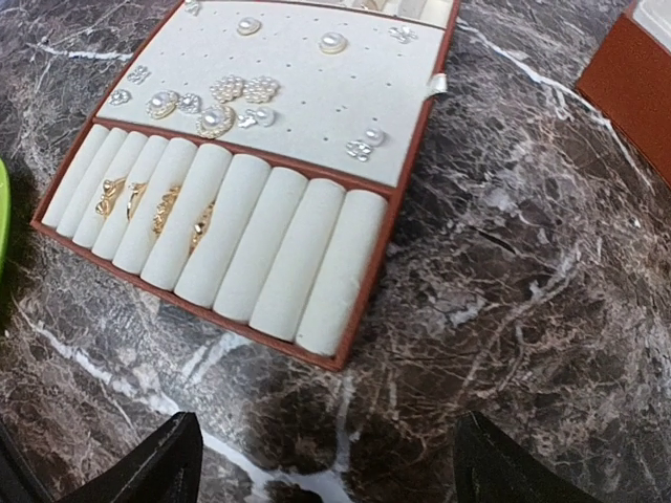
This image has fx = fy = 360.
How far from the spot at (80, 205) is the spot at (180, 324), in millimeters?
roughly 70 mm
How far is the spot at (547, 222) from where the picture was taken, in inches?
Maybe 5.2 in.
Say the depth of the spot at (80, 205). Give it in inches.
About 5.2 in from the camera.
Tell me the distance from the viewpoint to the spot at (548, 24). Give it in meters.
The camera is 0.166 m from the spot at (548, 24).
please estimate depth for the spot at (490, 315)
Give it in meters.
Approximately 0.125 m.
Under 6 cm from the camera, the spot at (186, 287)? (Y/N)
N
